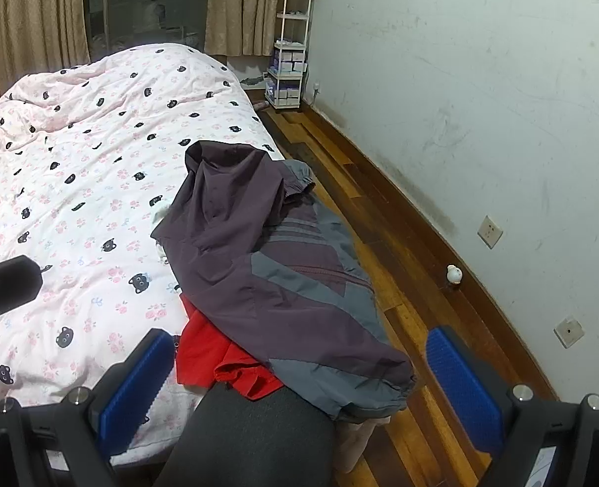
Which one is closer to the lens, the dark-clad leg at 249,467 or the spot at pixel 438,230, in this image? dark-clad leg at 249,467
The spot at pixel 267,57 is how far from the camera in feet? 6.6
Depth of the wooden floor at 413,318 from the viewer in feet? 3.2
